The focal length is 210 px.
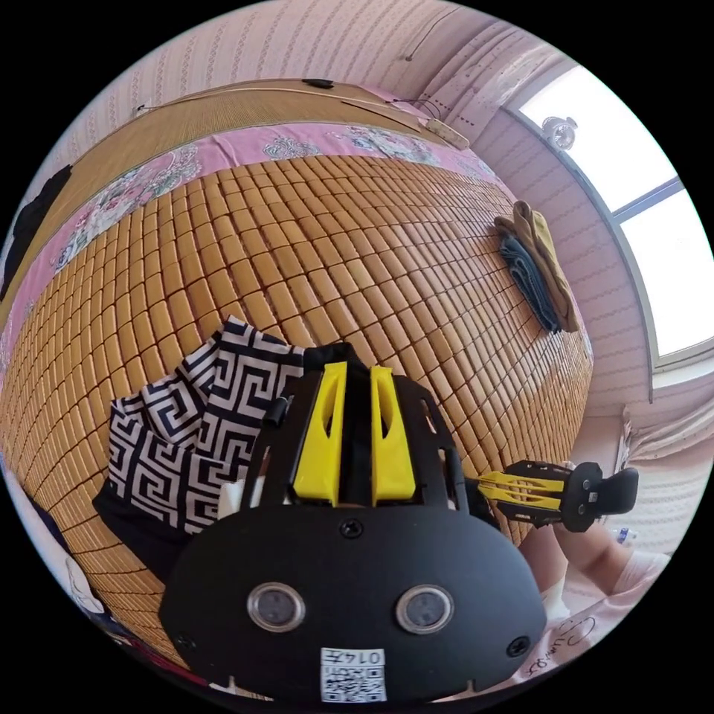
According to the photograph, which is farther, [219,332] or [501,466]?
[501,466]

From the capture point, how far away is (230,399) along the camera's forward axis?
0.481 ft

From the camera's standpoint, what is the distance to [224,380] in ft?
0.484

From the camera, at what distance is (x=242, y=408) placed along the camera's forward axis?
149 millimetres

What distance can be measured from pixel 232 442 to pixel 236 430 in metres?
0.010

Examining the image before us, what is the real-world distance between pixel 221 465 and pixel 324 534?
0.450 ft

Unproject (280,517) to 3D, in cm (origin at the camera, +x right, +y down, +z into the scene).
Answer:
(-2.3, 4.3, 4.7)

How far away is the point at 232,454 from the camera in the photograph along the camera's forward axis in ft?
0.454

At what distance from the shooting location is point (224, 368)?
14.9 cm

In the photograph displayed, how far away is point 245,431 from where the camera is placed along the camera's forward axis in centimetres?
14.6

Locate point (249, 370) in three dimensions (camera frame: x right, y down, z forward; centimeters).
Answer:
(-9.1, 0.4, 15.7)

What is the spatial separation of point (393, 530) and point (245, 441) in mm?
141

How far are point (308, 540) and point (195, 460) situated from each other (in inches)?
5.66

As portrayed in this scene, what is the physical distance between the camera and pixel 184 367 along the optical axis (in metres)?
0.135

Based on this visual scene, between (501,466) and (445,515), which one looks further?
(501,466)

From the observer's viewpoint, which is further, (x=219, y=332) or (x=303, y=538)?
(x=219, y=332)

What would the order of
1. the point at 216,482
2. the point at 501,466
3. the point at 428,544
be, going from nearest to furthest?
the point at 428,544 → the point at 216,482 → the point at 501,466

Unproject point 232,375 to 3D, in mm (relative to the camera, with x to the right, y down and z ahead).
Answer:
(-104, 9, 151)

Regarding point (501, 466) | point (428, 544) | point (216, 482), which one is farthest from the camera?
point (501, 466)

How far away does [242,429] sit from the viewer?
0.145 meters

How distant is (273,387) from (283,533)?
0.131 metres

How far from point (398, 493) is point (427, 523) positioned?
0.051 ft

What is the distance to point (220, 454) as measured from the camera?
13.5cm
